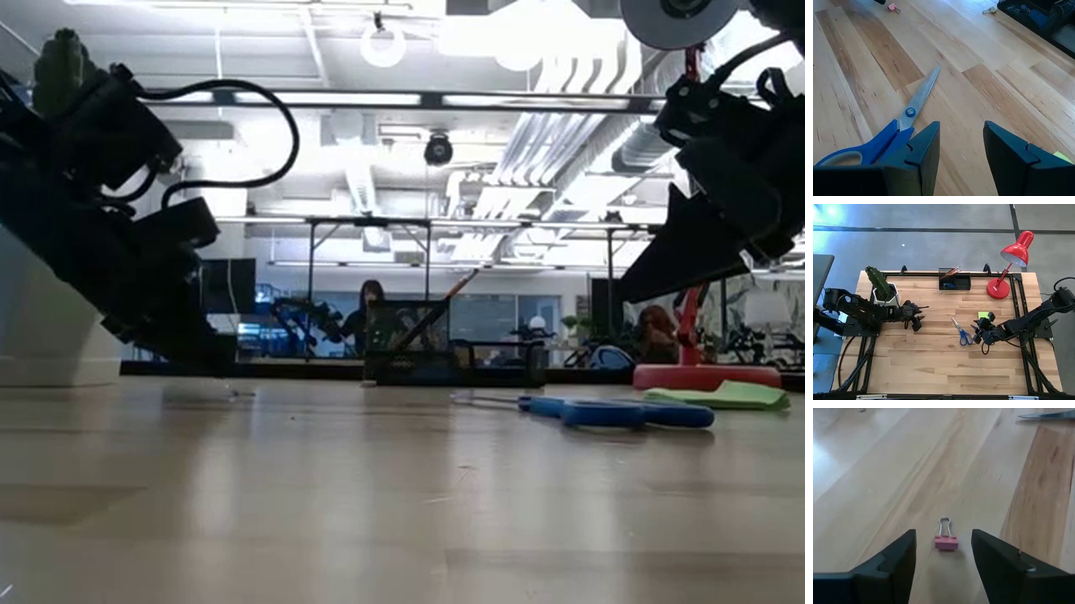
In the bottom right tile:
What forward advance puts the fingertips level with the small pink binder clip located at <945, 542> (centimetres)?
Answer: approx. 0.9 cm
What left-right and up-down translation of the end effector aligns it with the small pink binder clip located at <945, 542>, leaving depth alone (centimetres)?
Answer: left 0.1 cm and down 0.8 cm
